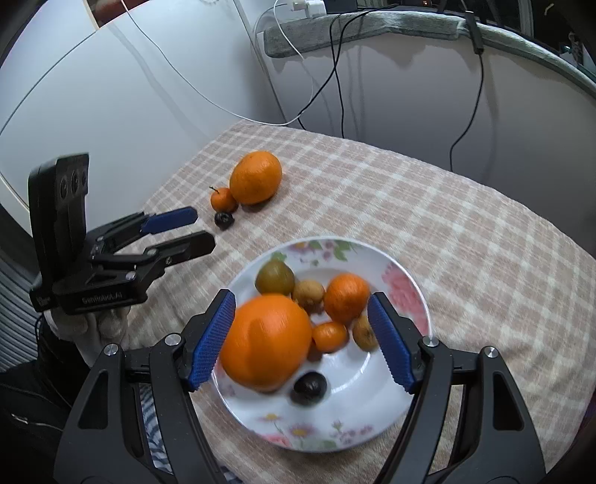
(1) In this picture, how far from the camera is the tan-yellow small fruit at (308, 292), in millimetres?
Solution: 182 millimetres
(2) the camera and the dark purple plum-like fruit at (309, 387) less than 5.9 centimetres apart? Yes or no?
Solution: no
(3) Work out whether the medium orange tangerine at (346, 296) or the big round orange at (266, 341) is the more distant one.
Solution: the medium orange tangerine
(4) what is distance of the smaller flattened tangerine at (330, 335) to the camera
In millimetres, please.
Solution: 160 millimetres
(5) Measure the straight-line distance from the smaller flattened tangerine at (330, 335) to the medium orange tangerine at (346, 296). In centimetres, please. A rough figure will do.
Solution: 3 centimetres
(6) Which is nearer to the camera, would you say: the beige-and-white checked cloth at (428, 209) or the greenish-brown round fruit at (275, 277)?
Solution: the greenish-brown round fruit
